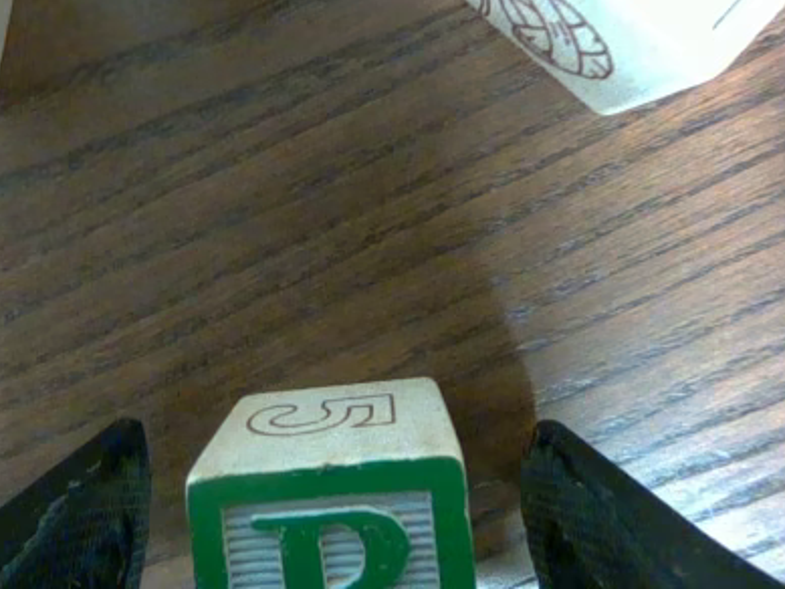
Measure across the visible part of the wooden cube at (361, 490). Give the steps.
Actual size ≈ 2.9 cm
Edges: (188, 506), (465, 481)
Size in the image = √((465 − 188)² + (506 − 481)²) = 278 px
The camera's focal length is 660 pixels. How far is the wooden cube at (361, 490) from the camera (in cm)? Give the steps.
Depth = focal length × actual size / size in the image = 660 × 2.9 / 278 = 6.9 cm
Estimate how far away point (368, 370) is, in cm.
9.8
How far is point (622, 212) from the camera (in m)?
0.10
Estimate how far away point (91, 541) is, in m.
0.08
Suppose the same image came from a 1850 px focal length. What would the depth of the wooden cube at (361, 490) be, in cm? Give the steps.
Depth = focal length × actual size / size in the image = 1850 × 2.9 / 278 = 19.3 cm
